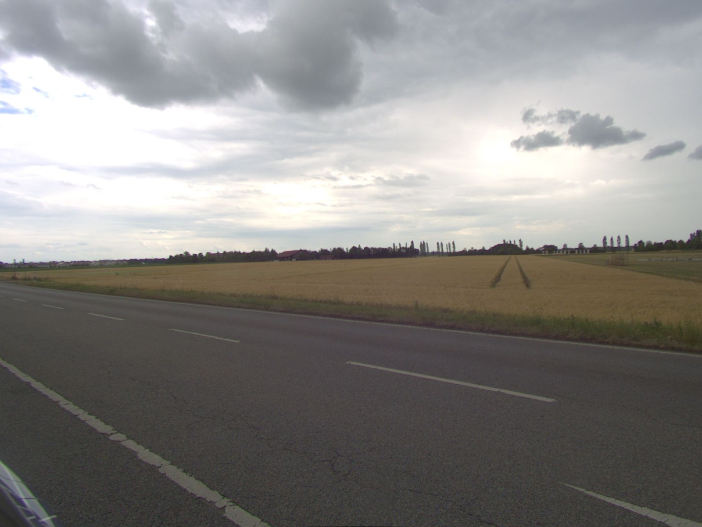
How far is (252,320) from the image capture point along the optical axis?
12530 millimetres

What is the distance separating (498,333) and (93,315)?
12.6 m

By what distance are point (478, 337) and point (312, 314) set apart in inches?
236

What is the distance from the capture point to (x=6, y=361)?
23.6 feet

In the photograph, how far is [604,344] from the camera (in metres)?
7.84

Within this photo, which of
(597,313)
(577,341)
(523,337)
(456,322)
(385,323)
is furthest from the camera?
(597,313)

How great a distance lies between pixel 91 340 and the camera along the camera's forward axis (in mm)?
9336

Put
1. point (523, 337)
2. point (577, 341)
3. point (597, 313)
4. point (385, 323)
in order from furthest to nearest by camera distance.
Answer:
point (597, 313), point (385, 323), point (523, 337), point (577, 341)

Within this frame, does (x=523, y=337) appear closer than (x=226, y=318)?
Yes

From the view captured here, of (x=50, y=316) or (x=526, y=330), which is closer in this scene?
(x=526, y=330)

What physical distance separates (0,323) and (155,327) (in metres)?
5.03

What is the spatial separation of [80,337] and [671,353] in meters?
11.3

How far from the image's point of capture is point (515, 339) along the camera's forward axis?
332 inches

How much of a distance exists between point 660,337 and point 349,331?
600cm

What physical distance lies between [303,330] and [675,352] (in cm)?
710

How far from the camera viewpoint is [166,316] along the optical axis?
44.9ft

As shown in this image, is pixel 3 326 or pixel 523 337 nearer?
pixel 523 337

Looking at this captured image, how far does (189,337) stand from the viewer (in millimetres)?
9464

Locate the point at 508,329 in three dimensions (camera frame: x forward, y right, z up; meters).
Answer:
(9.34, 3.38, -1.37)

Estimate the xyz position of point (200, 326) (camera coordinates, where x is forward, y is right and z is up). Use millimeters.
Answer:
(11395, -3892, -1578)

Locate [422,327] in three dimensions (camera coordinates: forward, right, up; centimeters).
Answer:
(1045, 172, -148)

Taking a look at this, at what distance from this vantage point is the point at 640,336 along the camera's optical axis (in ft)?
25.8

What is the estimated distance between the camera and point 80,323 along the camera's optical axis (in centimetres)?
1238
